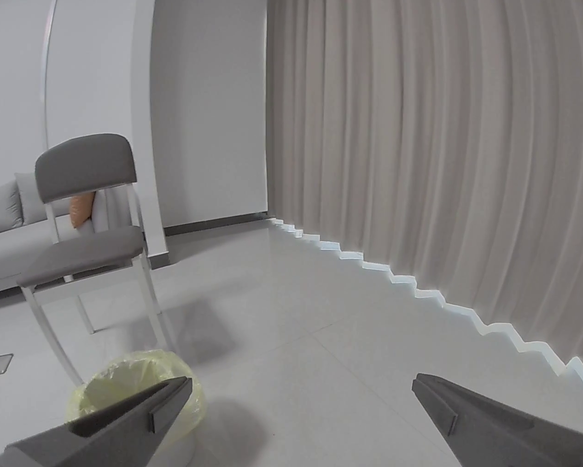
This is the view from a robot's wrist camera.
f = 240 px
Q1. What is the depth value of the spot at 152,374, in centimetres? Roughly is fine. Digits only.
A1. 46

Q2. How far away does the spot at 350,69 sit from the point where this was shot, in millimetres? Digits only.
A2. 1321

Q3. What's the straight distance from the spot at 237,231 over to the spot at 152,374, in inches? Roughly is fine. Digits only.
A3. 73

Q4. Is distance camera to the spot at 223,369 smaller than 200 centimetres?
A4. yep

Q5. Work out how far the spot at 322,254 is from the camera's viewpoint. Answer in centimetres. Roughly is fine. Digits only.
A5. 172

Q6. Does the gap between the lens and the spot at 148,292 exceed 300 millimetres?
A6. yep

